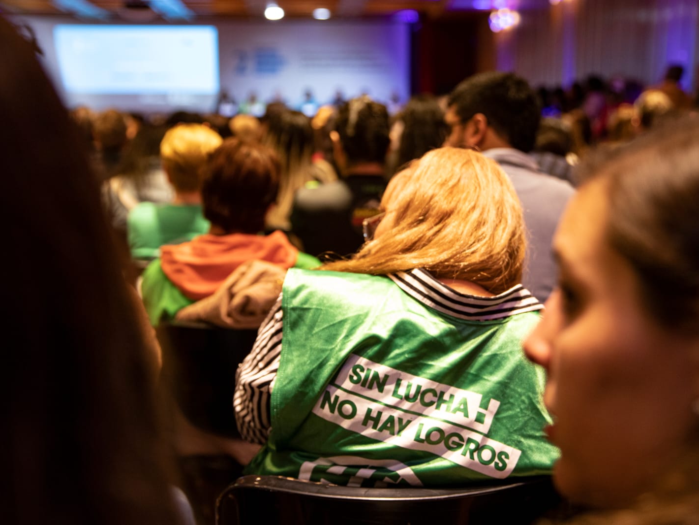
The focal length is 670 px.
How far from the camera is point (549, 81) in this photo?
1348 centimetres

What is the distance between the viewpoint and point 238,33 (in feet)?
53.2

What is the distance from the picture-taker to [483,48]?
1661cm

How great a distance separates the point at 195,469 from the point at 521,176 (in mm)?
1437

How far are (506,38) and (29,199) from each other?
16.2 metres

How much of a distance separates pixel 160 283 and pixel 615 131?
3.51 m

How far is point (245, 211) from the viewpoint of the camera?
89.6 inches

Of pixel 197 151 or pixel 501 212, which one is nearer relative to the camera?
pixel 501 212

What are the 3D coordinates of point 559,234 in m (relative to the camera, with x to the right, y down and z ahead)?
(0.18, -0.02, 0.58)

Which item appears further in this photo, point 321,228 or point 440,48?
point 440,48

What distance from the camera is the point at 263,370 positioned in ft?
4.21

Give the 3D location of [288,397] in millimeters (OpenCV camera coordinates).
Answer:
(-108, 240, 1196)

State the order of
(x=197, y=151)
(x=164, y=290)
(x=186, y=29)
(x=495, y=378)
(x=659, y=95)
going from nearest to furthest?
(x=495, y=378)
(x=164, y=290)
(x=197, y=151)
(x=659, y=95)
(x=186, y=29)

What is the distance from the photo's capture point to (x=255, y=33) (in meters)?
16.3

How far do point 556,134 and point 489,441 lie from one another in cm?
284

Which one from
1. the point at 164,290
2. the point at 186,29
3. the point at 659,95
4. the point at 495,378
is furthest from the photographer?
the point at 186,29

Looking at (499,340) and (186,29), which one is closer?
(499,340)

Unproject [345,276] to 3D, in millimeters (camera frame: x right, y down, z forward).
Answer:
(-7, 26, 1249)

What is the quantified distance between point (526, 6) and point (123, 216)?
13179 millimetres

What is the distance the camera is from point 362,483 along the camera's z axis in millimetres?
1203

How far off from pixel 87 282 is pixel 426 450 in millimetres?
811

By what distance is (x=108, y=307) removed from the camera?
0.51m

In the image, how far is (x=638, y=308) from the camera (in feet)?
1.58
